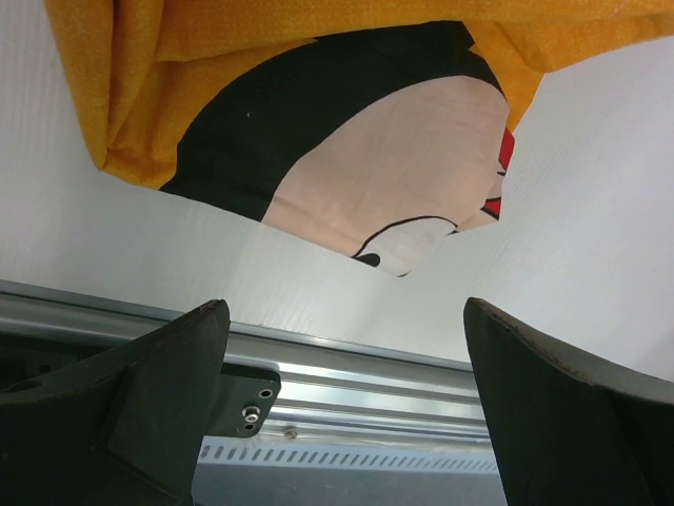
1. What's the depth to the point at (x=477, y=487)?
495 millimeters
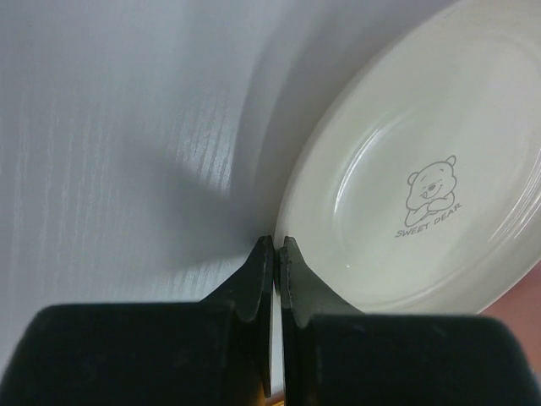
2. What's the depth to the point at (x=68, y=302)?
115 millimeters
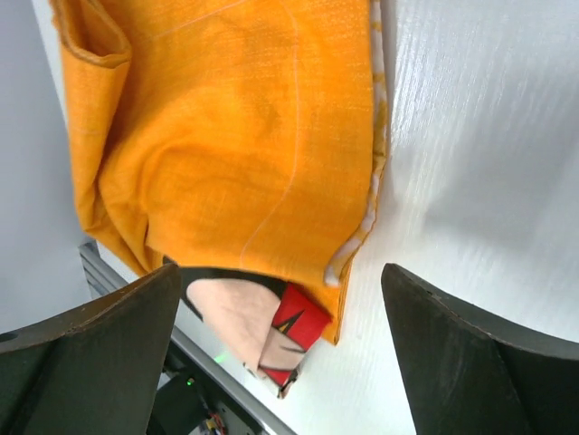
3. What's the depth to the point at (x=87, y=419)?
79 millimeters
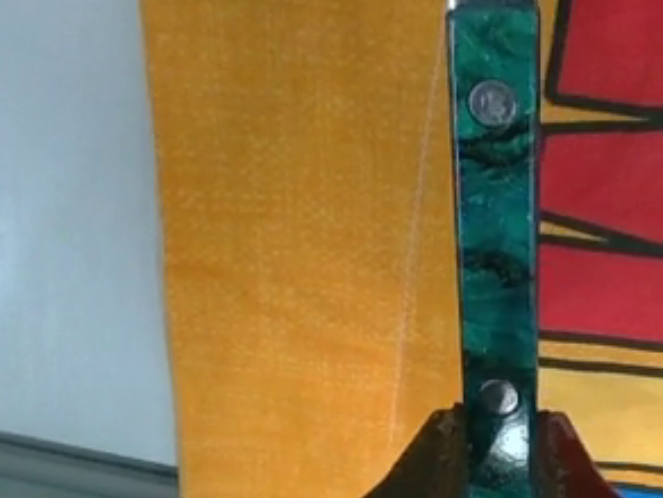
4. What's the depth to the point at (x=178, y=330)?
190 millimeters
